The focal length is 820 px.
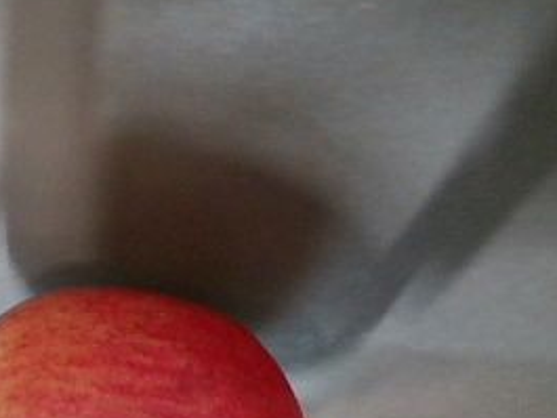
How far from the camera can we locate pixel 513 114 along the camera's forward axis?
125mm

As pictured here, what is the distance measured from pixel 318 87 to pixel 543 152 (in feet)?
0.116

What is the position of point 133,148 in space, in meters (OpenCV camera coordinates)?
(-0.026, -0.011, 0.142)

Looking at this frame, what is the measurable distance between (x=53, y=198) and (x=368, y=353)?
0.247 feet

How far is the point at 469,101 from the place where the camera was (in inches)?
4.90

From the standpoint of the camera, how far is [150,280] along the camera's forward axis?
0.172 meters

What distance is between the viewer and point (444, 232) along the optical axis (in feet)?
0.481

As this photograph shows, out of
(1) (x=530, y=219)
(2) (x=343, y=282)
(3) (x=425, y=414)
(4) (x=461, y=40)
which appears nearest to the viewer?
(4) (x=461, y=40)

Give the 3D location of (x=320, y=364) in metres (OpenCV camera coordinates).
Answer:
(0.009, 0.035, 0.187)

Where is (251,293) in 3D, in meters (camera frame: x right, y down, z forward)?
(-0.006, 0.017, 0.169)

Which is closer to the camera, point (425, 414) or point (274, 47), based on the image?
point (274, 47)

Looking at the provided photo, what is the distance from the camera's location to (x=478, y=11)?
113 millimetres

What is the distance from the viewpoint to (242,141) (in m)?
0.137

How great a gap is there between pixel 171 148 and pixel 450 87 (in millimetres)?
47

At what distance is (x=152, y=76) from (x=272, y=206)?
3.4 centimetres

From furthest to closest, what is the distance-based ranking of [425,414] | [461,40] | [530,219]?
[425,414], [530,219], [461,40]

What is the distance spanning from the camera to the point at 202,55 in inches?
4.90

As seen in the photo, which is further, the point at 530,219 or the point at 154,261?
the point at 154,261

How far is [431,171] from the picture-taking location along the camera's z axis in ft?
0.446

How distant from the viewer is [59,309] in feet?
0.474

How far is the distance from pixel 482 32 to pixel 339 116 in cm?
2.5

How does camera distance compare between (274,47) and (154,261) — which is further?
(154,261)

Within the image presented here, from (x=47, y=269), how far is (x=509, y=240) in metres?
0.095
